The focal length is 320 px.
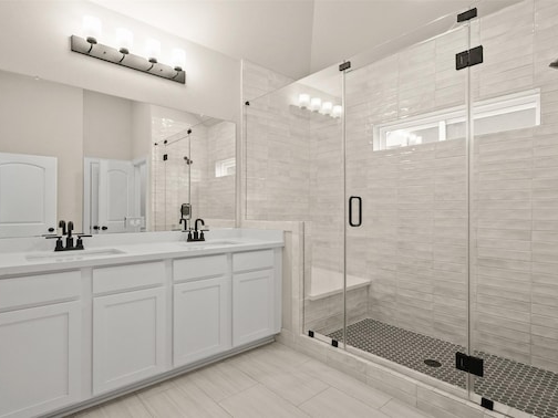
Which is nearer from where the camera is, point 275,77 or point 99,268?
point 99,268

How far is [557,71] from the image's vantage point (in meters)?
2.13

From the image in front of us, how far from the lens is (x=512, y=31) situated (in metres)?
2.31

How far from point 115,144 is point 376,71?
2.39 metres

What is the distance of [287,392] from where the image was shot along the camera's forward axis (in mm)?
1954

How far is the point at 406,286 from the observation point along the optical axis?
9.69 feet

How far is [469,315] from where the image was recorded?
72.0 inches

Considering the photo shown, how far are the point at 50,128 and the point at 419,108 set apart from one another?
2834 mm

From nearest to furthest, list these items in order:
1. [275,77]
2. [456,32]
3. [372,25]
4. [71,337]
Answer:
[71,337], [456,32], [372,25], [275,77]

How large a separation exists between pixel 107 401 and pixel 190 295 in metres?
0.71

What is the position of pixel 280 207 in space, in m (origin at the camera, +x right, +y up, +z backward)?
(0.02, 0.02, -3.41)

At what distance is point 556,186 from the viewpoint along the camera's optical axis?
84.4 inches

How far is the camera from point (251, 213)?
3152mm

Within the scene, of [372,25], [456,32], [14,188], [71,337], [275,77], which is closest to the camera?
[71,337]

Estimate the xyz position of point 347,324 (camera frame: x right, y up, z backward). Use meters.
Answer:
(0.56, -0.96, -2.66)

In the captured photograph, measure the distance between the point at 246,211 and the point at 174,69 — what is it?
1386mm

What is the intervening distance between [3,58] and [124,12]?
875 mm

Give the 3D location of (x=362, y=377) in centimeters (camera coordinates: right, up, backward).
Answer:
(54, -109, -207)

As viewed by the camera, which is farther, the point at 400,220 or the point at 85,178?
the point at 400,220

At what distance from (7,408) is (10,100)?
1.67 m

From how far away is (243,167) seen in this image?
123 inches

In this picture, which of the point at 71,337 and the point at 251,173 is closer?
the point at 71,337
